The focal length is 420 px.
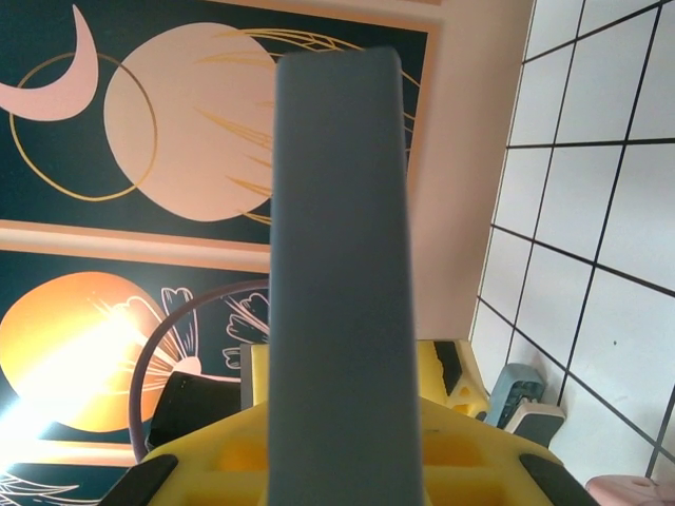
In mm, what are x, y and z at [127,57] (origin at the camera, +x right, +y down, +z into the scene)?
(-268, -256, 527)

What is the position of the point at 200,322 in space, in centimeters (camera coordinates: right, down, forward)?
(-20.3, 9.6, 61.9)

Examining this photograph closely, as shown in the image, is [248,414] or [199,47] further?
[199,47]

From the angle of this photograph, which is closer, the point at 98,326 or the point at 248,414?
the point at 248,414

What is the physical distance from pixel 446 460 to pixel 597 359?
33.4 cm

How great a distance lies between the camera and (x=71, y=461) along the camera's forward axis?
26.26 inches

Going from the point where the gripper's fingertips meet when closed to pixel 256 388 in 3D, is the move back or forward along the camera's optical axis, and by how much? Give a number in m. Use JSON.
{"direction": "forward", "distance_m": 0.075}

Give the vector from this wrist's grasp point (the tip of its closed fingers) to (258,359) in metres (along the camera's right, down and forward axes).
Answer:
(-0.034, 0.007, 0.076)

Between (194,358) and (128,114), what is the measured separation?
14.12 inches

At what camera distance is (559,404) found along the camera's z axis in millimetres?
378

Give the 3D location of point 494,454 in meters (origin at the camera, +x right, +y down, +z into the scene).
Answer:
(0.024, 0.030, 0.062)

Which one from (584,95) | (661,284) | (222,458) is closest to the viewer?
(222,458)

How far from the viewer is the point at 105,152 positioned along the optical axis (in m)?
0.554

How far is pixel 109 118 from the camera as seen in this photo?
54.4cm

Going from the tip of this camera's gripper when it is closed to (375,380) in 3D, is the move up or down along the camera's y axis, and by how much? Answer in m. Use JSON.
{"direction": "up", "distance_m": 0.021}

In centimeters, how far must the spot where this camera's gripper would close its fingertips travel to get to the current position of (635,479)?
28.7

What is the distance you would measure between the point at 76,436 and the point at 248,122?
56.0 cm

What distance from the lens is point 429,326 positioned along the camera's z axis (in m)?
0.617

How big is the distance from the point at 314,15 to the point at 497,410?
514 mm

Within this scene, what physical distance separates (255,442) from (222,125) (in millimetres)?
547

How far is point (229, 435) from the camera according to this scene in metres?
0.070

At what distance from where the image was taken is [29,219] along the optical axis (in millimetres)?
569

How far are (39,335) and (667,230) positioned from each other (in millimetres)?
754

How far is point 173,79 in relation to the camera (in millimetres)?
538

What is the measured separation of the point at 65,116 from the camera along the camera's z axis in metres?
0.540

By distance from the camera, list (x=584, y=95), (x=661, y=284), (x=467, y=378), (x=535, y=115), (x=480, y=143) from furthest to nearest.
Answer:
(x=480, y=143), (x=535, y=115), (x=584, y=95), (x=661, y=284), (x=467, y=378)
